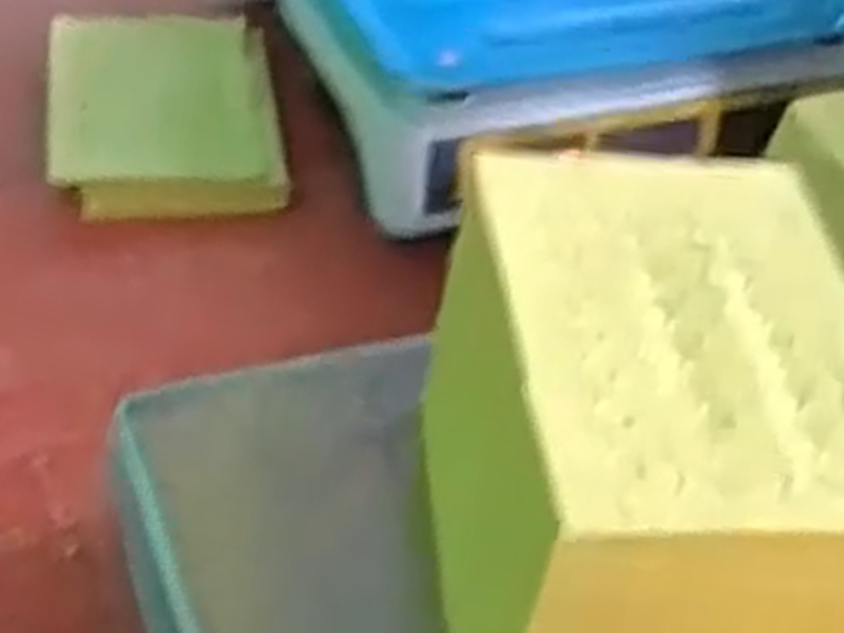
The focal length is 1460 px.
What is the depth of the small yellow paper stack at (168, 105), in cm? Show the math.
Endpoints: (45, 117), (279, 117)
Real size ≈ 13.5 cm
Size in the image = 279 − 45 = 234 px
Depth = focal length × real size ÷ size in the image = 1460 × 13.5 ÷ 234 = 84.2 cm
